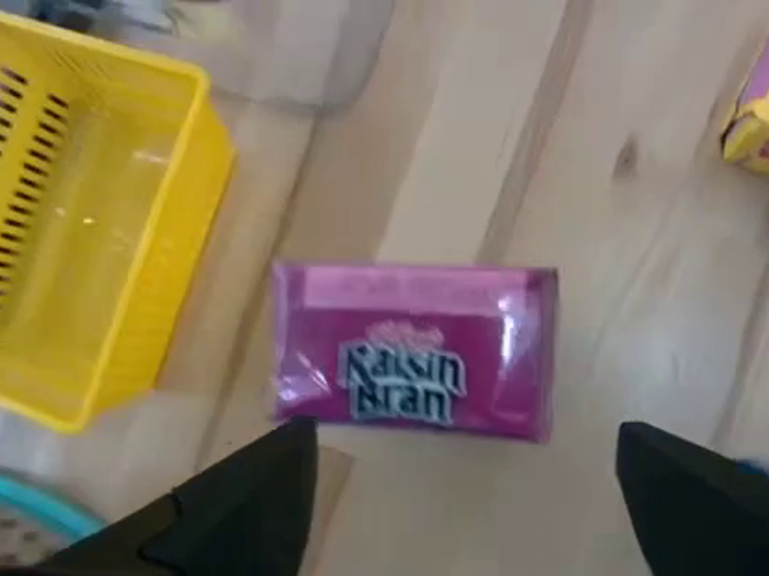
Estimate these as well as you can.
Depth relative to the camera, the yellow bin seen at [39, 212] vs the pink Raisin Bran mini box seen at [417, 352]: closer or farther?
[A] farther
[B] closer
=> [A]
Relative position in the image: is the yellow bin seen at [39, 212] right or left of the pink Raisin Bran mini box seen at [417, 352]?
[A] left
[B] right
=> [A]
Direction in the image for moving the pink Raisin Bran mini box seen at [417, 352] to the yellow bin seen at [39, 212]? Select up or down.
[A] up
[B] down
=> [A]
